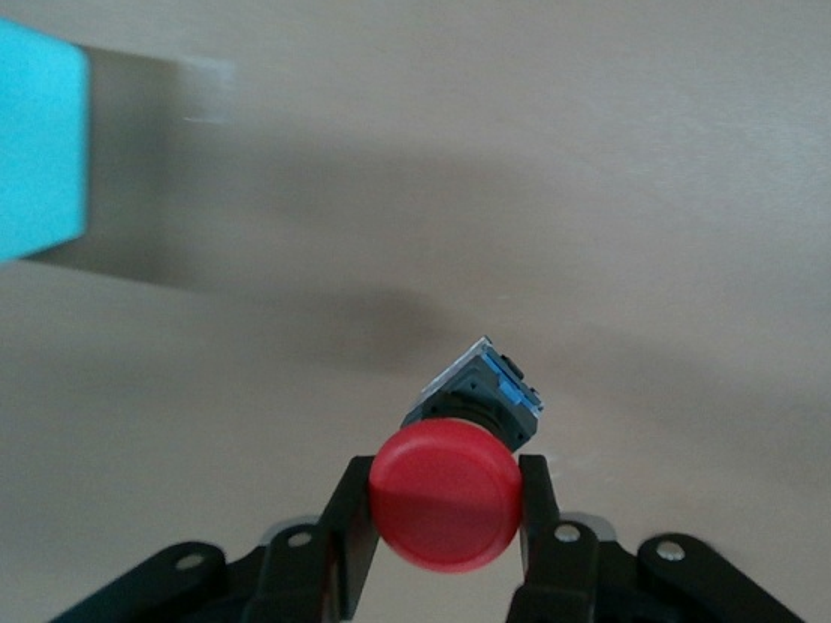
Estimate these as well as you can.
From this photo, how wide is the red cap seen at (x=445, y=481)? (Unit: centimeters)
3.6 centimeters
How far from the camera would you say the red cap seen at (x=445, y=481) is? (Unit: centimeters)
13.7 centimeters
